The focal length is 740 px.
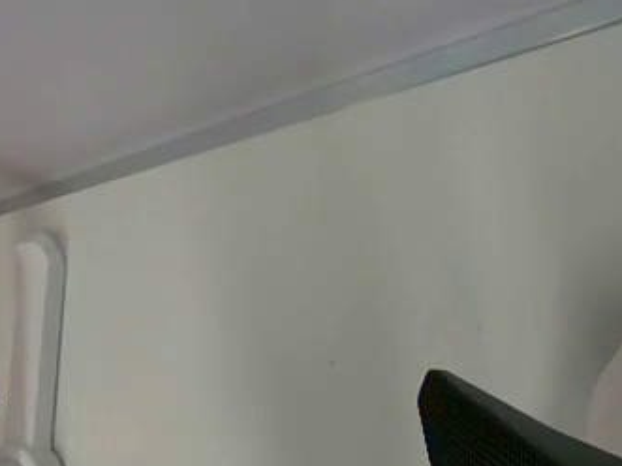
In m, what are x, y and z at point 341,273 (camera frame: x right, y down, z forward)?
(0.018, 0.026, 0.480)

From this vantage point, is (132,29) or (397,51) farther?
(397,51)

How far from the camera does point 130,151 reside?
567 mm

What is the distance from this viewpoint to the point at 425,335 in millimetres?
450

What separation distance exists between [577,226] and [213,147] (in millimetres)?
254

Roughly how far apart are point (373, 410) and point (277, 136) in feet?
0.669

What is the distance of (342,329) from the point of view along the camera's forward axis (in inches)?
18.42

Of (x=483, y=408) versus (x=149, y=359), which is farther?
(x=149, y=359)

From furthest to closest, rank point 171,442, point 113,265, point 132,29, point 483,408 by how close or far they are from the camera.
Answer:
point 113,265 → point 171,442 → point 132,29 → point 483,408

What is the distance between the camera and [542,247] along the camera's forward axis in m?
0.445

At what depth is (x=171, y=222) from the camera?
21.06 inches

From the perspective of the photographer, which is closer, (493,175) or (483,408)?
(483,408)

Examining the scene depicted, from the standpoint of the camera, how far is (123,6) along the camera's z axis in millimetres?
420

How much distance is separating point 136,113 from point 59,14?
11.8 cm

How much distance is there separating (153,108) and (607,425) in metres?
0.353

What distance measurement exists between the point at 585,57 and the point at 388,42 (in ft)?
0.390

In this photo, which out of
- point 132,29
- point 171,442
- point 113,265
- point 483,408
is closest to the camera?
point 483,408

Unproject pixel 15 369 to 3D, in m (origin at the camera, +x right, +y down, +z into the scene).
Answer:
(-0.221, 0.102, 0.524)

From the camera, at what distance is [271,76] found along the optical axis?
51.1 cm

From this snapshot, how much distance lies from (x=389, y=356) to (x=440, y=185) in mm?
112

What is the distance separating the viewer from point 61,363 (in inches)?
20.77

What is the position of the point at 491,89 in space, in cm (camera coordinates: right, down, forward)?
(11.2, -8.9, 48.7)

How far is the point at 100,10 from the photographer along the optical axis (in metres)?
0.420
